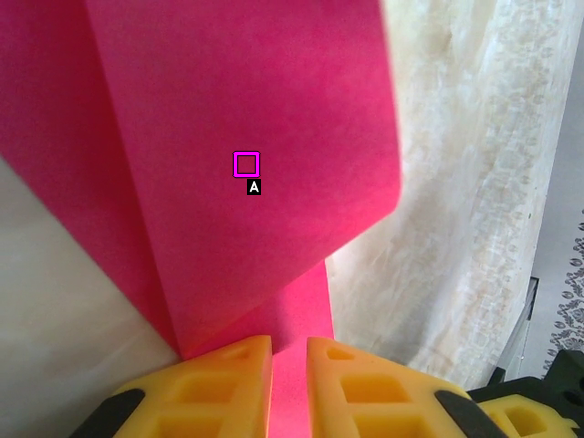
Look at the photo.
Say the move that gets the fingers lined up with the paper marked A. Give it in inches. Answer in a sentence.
The lateral and vertical move bringing the gripper in line with the paper marked A is 0.3 inches to the left and 2.0 inches up.
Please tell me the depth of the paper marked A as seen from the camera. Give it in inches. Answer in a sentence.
The paper marked A sits 2.9 inches from the camera.
